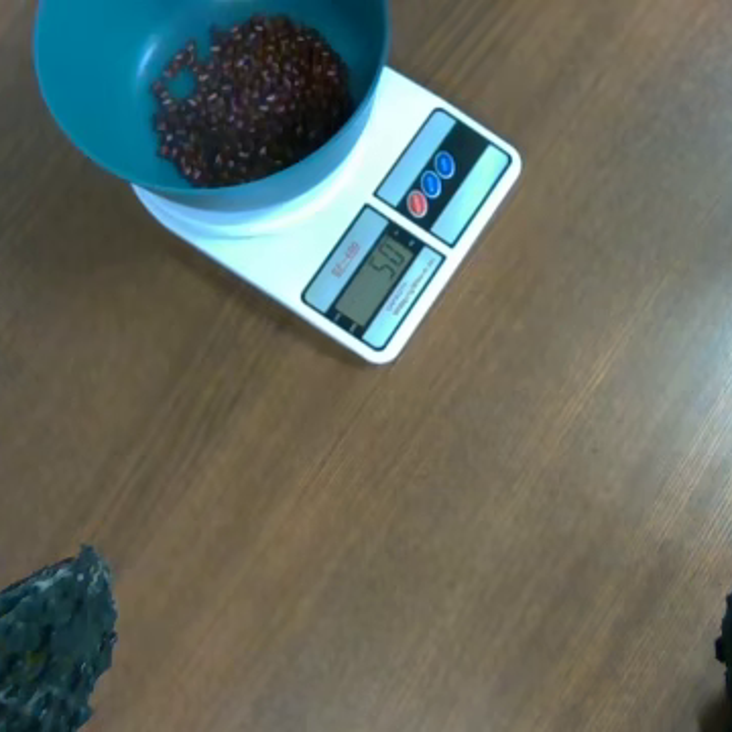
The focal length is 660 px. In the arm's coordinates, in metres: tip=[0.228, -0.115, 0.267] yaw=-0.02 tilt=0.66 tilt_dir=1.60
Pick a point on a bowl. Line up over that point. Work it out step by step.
Bowl: at (106, 43)
Spot straight below the gripper: (445, 527)
Offset right in the picture: about -0.180 m
Offset up in the picture: about 0.249 m
Picture right, in the arm's axes = (cos(yaw), sin(yaw)) = (cos(-0.02), sin(-0.02)) = (1.000, -0.020)
Picture up, in the arm's axes = (-sin(yaw), cos(yaw)) = (0.020, 1.000)
Move = offset right * picture right + offset up * picture up = -0.180 * (1.000, -0.020) + 0.249 * (0.020, 1.000) = (-0.175, 0.253) m
Target = tip + move = (0.228, -0.115) + (-0.175, 0.253) = (0.053, 0.138) m
Length of the move = sqrt((-0.175)^2 + 0.253^2) = 0.308 m
Lined up to begin with (within 0.02 m)? 0.308 >= 0.02, so no
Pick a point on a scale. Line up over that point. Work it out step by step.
Scale: at (350, 253)
Spot straight below the gripper: (445, 527)
Offset right in the picture: about -0.054 m
Offset up in the picture: about 0.153 m
Picture right, in the arm's axes = (cos(yaw), sin(yaw)) = (cos(-0.02), sin(-0.02)) = (1.000, -0.020)
Picture up, in the arm's axes = (-sin(yaw), cos(yaw)) = (0.020, 1.000)
Move = offset right * picture right + offset up * picture up = -0.054 * (1.000, -0.020) + 0.153 * (0.020, 1.000) = (-0.051, 0.154) m
Target = tip + move = (0.228, -0.115) + (-0.051, 0.154) = (0.177, 0.039) m
Length of the move = sqrt((-0.051)^2 + 0.154^2) = 0.162 m
Lined up to begin with (within 0.02 m)? 0.162 >= 0.02, so no
